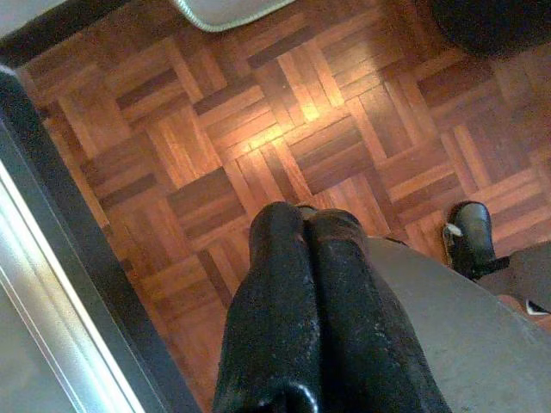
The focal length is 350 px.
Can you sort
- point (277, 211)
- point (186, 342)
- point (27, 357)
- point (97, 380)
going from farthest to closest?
1. point (186, 342)
2. point (97, 380)
3. point (27, 357)
4. point (277, 211)

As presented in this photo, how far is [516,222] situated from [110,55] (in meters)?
0.81

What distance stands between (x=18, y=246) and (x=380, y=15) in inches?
28.24

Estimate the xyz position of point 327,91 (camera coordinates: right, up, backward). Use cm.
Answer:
(9.1, 20.5, -63.2)

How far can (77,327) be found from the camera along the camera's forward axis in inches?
22.98

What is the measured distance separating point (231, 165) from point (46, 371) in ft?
1.44

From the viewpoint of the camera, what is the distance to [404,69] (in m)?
0.62

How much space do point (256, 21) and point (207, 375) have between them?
683 millimetres

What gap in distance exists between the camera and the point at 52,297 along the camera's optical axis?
574mm

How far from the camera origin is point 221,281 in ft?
2.23

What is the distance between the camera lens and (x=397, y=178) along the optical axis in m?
0.64

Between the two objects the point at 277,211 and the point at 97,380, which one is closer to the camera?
the point at 277,211

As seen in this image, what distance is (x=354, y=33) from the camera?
24.29 inches

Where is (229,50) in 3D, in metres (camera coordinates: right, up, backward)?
(-0.086, 0.280, -0.633)

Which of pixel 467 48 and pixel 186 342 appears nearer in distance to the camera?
pixel 467 48

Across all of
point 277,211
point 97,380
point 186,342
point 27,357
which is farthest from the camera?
point 186,342

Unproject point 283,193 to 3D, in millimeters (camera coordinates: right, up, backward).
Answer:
(12, 23, -656)

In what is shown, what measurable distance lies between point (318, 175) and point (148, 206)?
32.7cm

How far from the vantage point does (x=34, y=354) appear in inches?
20.86

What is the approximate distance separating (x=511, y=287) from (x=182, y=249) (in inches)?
21.30

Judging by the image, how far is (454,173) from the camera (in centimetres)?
63.6

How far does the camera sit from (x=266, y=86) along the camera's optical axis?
637mm

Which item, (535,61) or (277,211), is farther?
(535,61)
